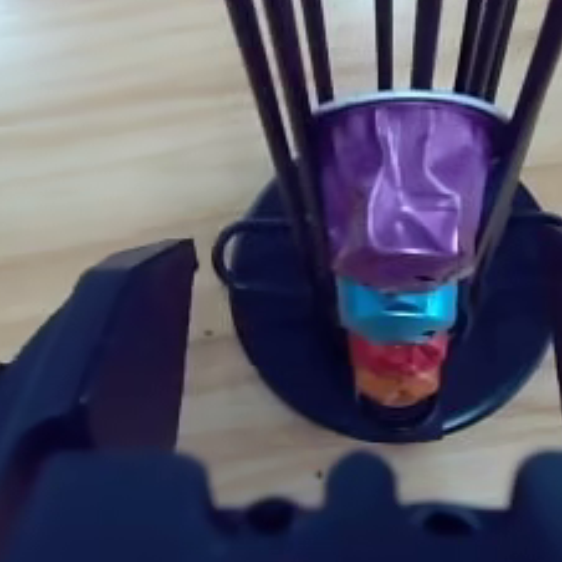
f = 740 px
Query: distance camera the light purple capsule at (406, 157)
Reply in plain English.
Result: The depth of the light purple capsule at (406, 157) is 111 millimetres.
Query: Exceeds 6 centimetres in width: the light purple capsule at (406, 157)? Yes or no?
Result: no
